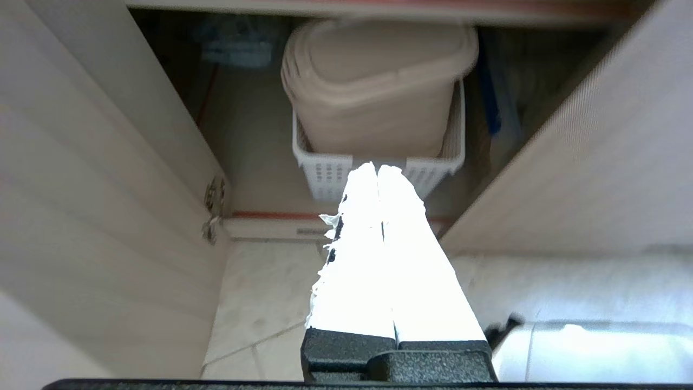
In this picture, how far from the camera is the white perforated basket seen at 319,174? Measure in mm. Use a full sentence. From the viewpoint of this photo, the white perforated basket seen at 319,174 is 577 mm away.
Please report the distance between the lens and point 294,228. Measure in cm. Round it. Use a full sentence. From the viewpoint of this photo, point 294,228 is 66 cm away.
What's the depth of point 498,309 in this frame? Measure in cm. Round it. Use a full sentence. The estimated depth of point 498,309 from the camera is 71 cm.
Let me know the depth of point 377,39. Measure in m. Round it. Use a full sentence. The z-distance from the camera to point 377,39 is 0.44 m.
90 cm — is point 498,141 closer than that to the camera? yes
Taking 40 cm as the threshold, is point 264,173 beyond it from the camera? yes
